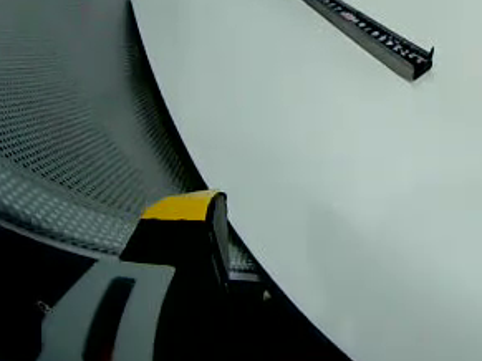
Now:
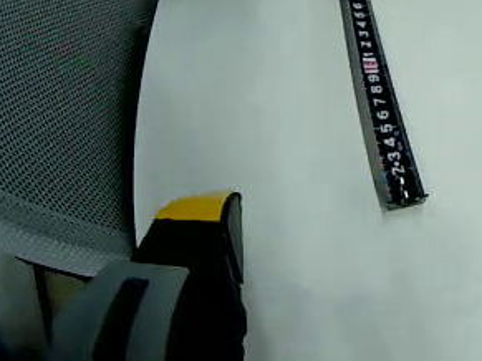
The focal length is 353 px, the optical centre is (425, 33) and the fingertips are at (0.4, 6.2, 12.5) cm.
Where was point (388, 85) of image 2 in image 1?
[368, 19]
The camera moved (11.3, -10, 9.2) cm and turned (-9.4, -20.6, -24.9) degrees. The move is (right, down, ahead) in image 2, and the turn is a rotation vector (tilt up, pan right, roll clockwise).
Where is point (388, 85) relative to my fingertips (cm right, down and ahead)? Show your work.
In image 1: (368, 19)
Lens distortion: small
With the camera's turn undone = (368, 19) rotated by (9.4, 20.6, 24.9) degrees = (517, -35)
Shift in x = 517 - 388 = 129 px
Pixels from centre = 517 - 425 = 92 px
Depth = (focal length * move right - pixels from centre * move ahead) / shift = (353 * 11.3 - 92 * 9.2) / 129 = (3988.9 - 846.4) / 129 = 3142.5 / 129 = 24.4 cm
Right of the camera = (x - centre x) * depth / focal length = (388 - 425) * 24.4 / 353 = -2.6 cm
Down from the camera = (y - centre y) * depth / focal length = (85 - 33) * 24.4 / 353 = 3.6 cm
Offset = (right, down, depth) - fingertips = (-2.6, 3.6, 24.4) - (0.4, 6.2, 12.5) = (-3.0, -2.6, 11.9) cm
Between the fingers? no
